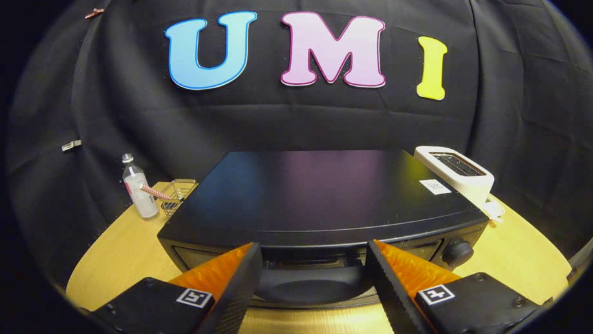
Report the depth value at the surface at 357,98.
Around 25.5 inches.
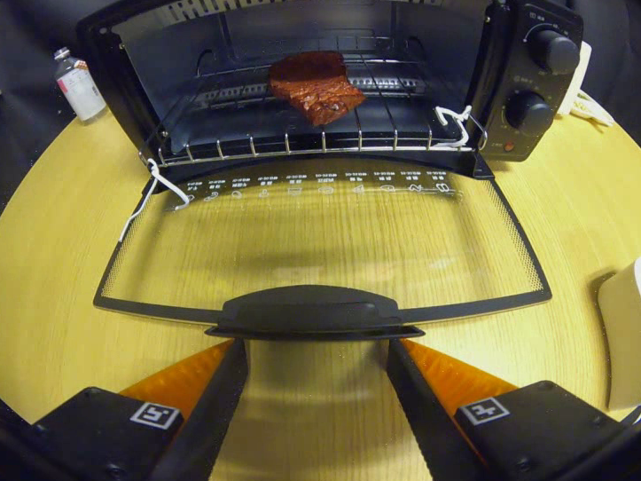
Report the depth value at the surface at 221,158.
Around 7.3 inches.
